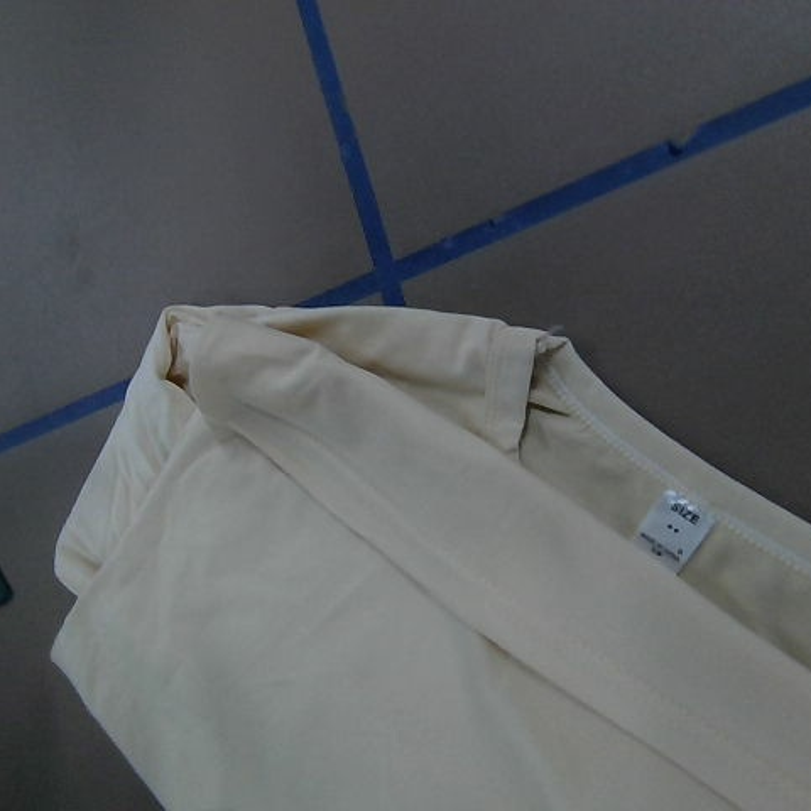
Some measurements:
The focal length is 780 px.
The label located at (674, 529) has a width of 2.1 centimetres.
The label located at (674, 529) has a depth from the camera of 28.5 centimetres.
